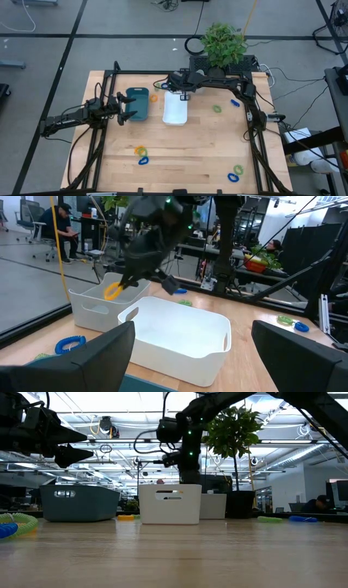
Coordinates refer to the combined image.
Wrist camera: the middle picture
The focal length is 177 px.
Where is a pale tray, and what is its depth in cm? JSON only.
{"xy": [89, 307], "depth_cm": 35.2}
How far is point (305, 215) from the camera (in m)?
3.150
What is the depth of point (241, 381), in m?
0.311
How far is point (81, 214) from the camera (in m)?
3.286
